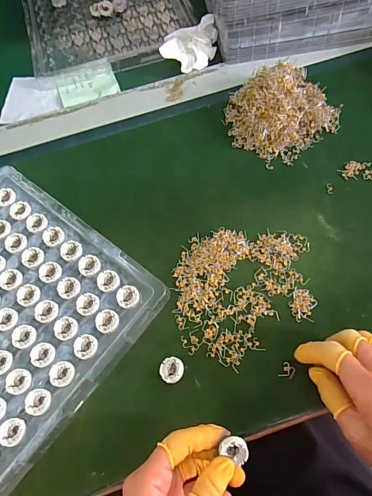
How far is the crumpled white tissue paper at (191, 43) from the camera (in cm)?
48.3
